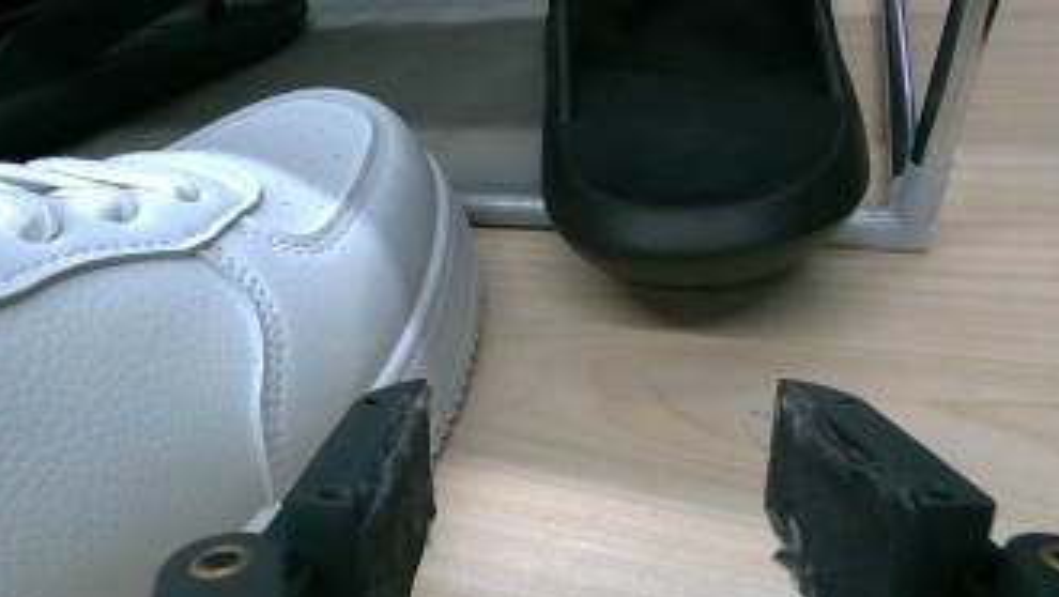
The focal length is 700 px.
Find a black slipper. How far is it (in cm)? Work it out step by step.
Pixel: (704, 152)
Opposite edges: (543, 142), (864, 142)
Apparent size = 864 - 543 = 321 px
True size ~ 8.7 cm
Distance = focal length * true size / apparent size = 700 * 8.7 / 321 = 19.0 cm
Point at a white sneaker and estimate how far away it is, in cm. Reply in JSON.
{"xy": [142, 312], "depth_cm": 11.4}
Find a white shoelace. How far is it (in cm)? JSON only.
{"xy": [20, 194], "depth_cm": 11.3}
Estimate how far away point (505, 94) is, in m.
0.312
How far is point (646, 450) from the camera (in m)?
0.165
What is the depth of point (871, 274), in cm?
19.9
